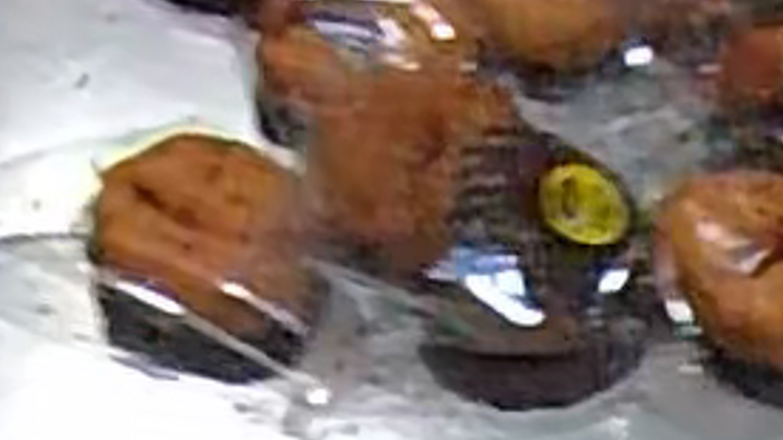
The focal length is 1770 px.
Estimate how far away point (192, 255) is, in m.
0.699
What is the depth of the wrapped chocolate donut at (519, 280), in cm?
70.7
